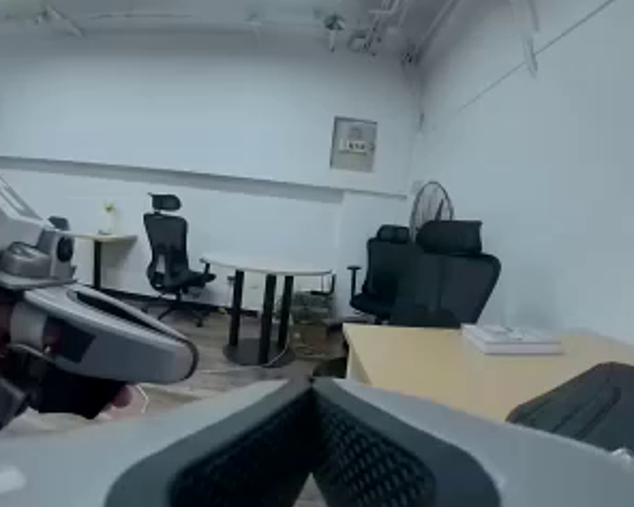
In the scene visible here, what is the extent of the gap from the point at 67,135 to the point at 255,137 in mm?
2119

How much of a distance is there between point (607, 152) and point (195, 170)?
121.29 inches

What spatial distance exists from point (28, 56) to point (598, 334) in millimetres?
5486

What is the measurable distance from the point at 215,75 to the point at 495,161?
2665mm

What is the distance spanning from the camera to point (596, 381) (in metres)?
0.463

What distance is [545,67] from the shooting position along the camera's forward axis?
4.271 ft

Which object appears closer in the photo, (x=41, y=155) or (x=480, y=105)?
(x=480, y=105)

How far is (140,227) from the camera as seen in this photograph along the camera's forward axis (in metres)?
3.036

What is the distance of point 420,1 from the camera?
7.332 ft

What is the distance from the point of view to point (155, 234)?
258.6cm

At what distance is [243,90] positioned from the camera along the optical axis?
289.6 centimetres

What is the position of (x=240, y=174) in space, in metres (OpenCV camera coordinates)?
(-0.730, -0.754, 2.994)

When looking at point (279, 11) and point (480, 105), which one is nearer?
point (480, 105)

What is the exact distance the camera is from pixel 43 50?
2.683 meters

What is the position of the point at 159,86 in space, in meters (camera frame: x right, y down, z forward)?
(-1.609, -1.673, 2.839)

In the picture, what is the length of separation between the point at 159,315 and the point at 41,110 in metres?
2.731

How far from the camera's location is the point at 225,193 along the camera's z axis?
305.5 centimetres

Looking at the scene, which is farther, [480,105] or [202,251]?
[202,251]

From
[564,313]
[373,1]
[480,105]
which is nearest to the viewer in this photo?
[564,313]

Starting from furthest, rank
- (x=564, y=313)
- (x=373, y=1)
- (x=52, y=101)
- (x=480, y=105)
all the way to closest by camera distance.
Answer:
1. (x=52, y=101)
2. (x=373, y=1)
3. (x=480, y=105)
4. (x=564, y=313)

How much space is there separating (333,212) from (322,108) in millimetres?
1038

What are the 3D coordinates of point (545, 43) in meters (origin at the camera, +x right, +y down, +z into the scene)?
(1.197, -1.059, 1.274)

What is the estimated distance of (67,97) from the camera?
2785mm
